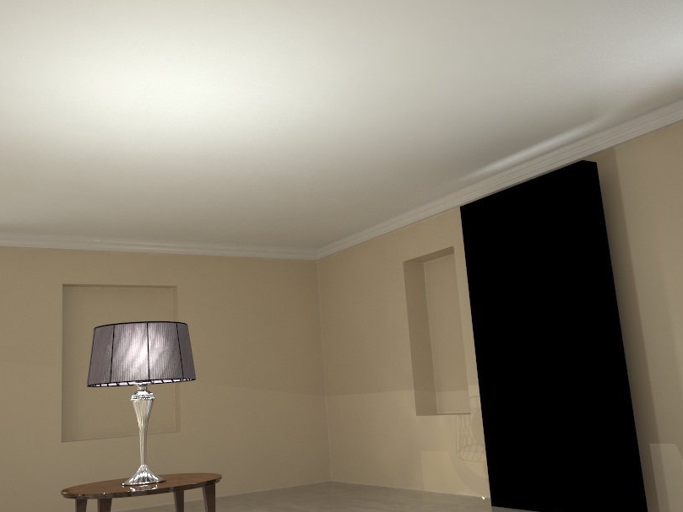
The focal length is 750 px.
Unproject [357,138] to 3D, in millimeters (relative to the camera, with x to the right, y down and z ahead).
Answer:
(99, -727, 4610)

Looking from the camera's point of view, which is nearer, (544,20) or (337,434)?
(544,20)

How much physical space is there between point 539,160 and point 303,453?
3839 millimetres

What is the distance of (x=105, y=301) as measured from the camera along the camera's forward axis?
6.83 metres

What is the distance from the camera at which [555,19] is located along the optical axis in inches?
128

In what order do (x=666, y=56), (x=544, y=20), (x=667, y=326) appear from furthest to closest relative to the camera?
(x=667, y=326)
(x=666, y=56)
(x=544, y=20)

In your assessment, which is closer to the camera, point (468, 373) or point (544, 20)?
point (544, 20)

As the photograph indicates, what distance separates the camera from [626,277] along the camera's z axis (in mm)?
4628

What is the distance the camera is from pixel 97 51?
10.7 ft

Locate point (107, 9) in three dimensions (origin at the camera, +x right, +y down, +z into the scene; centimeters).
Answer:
(-92, -97, 294)

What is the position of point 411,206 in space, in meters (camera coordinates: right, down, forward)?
(0.60, -0.43, 6.38)

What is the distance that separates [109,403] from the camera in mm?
6674

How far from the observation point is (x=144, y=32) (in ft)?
10.3

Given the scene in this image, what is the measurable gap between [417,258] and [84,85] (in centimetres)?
358

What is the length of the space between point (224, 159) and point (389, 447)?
3.20m

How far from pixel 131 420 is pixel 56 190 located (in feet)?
8.03

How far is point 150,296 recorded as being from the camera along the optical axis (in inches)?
278

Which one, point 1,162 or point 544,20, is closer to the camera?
point 544,20

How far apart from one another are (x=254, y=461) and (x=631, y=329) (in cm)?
394

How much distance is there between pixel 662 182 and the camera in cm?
444

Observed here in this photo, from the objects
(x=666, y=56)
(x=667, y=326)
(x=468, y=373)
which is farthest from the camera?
(x=468, y=373)

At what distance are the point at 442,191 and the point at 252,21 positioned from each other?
313cm

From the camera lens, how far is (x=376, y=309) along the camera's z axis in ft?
22.8
